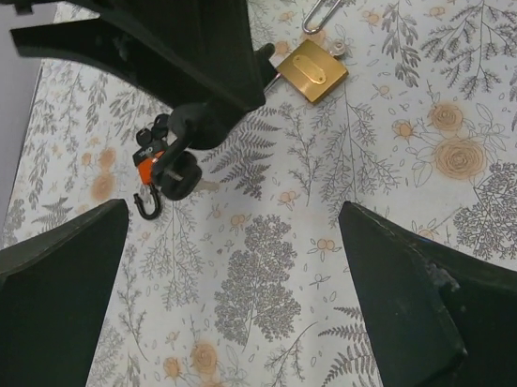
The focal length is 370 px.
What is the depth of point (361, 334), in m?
0.319
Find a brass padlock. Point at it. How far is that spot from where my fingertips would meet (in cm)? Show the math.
Where the fingertips would meet: pixel (234, 210), depth ≈ 14.9 cm
Brass padlock: pixel (311, 68), depth ≈ 39.7 cm
Forward = object depth - fingertip depth = 39.7 - 14.9 = 24.8 cm
Right of the fingertips ≈ 8.1 cm
Down from the fingertips ≈ -12.2 cm
Distance = √(forward² + right² + down²) = √(24.8² + 8.1² + (-12.2)²) = 28.8 cm
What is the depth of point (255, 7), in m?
0.475
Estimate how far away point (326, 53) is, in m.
0.395
